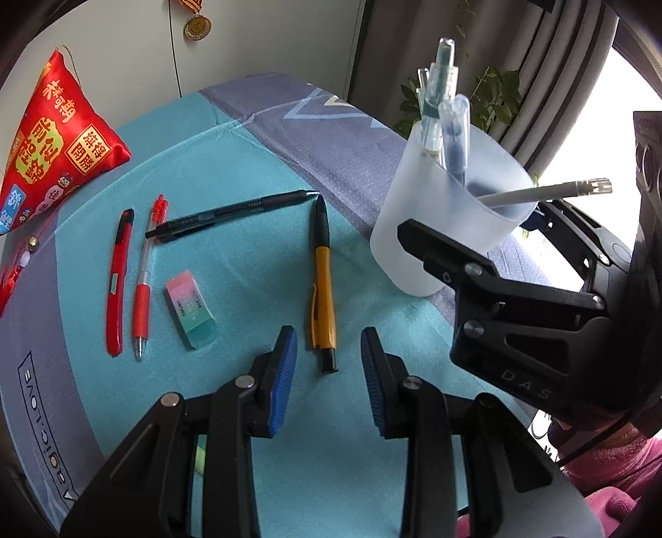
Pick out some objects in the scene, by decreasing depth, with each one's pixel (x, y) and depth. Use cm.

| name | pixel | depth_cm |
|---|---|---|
| green plant | [410, 106] | 43.2 |
| green plant | [496, 97] | 39.7 |
| black pen | [172, 229] | 15.5 |
| orange pen | [323, 328] | 13.9 |
| pink and green eraser | [196, 322] | 12.9 |
| red and clear pen | [140, 318] | 12.5 |

